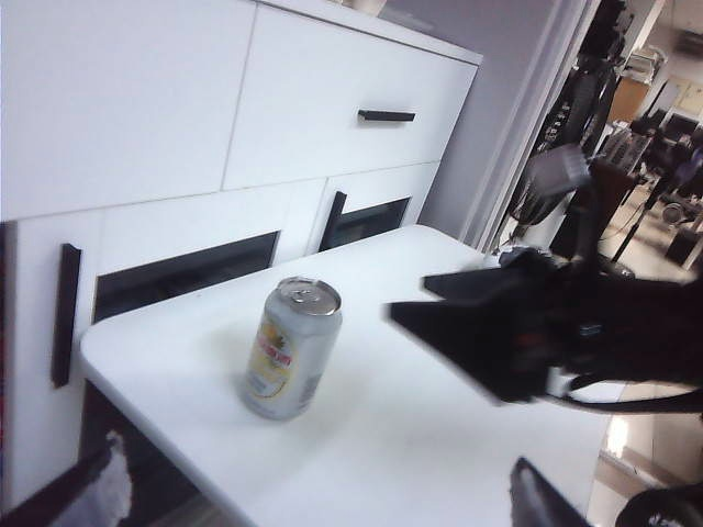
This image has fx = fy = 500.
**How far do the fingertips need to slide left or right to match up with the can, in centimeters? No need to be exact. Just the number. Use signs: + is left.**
+4

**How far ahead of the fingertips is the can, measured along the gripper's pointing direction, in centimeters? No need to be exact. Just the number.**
25

